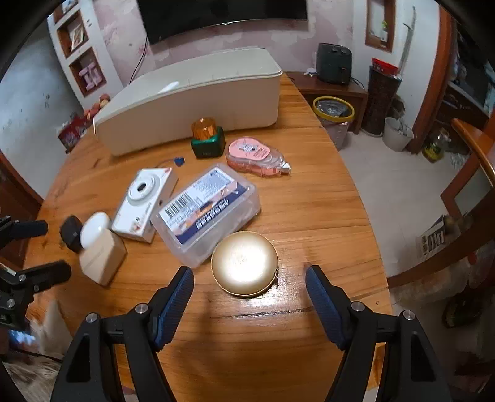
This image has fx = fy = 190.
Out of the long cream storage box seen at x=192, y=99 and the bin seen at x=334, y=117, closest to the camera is the long cream storage box.
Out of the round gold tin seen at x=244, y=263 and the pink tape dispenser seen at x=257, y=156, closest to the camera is the round gold tin.
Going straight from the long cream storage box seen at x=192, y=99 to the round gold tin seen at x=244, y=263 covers 19 cm.
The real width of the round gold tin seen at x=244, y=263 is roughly 5 cm.
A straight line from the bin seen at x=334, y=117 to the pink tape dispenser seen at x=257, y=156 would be 88 cm long.
